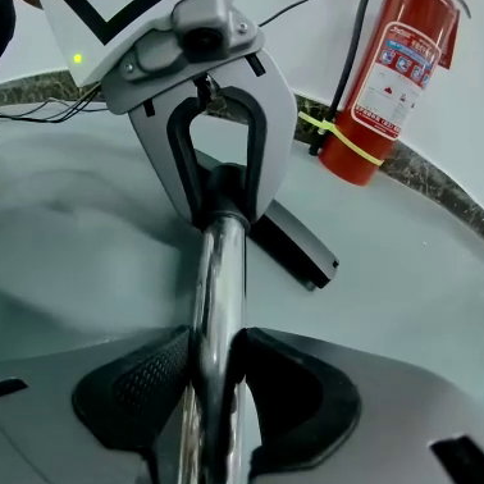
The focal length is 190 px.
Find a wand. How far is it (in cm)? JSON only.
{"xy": [220, 286], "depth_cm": 11.4}
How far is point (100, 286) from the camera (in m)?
0.15
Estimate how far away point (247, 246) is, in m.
0.21
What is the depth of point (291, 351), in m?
0.07
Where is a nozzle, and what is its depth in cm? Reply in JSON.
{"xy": [300, 245], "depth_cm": 17.5}
